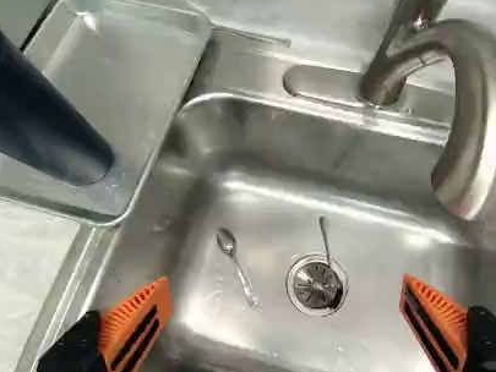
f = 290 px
Pulling a string tight with the faucet as the anchor and the drain as the far end, which way does it stretch in the image, left or right? left
If the camera's far clipping plane were pulled steadily inward, which of the faucet or the drain would get clipped first? the drain
I want a half-size crop that excludes the faucet. Which half do I discard, right or left? right
Going from the top of the image toward the bottom, which do you get to later: the drain or the faucet? the drain
If an editor dragged the two together until they overlapped, respecting occlusion by depth, which of the drain or the faucet would get covered? the drain
